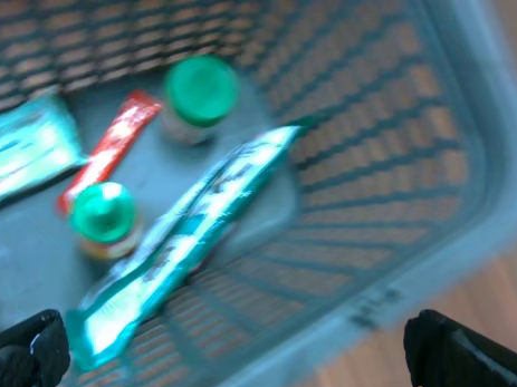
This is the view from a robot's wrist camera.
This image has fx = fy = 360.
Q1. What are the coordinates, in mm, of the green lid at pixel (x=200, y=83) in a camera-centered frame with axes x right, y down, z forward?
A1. (-39, -110, 337)

